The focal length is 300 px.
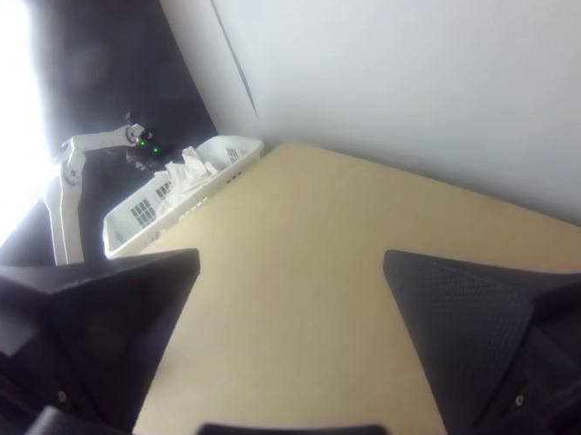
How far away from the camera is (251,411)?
1.116 ft

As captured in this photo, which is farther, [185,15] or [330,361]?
[185,15]

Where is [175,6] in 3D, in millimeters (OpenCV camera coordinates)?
(-562, -987, 1075)

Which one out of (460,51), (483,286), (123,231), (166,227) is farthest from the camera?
(123,231)

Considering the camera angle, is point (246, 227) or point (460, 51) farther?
point (246, 227)

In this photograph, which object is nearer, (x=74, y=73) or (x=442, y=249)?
(x=442, y=249)

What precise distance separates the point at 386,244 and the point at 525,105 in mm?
358

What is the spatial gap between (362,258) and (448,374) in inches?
16.34

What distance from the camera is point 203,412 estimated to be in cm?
35.1

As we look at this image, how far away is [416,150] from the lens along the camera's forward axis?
659 mm

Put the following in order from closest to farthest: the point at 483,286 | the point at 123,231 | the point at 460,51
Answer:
1. the point at 483,286
2. the point at 460,51
3. the point at 123,231

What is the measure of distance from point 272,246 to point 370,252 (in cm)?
18.6

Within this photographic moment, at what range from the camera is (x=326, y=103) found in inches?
31.46

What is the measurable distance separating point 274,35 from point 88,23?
1032mm

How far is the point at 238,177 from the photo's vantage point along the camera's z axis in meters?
0.80

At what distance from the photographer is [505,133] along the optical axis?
44.2 cm

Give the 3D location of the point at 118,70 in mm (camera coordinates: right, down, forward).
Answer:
(-875, -709, 1173)

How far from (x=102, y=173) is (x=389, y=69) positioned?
1353mm

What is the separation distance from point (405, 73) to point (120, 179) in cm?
136.3

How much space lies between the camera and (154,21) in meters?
1.18

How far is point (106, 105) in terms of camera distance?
3.953ft

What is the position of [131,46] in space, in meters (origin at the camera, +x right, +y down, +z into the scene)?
(-0.822, -0.842, 1.165)

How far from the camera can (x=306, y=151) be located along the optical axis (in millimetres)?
777
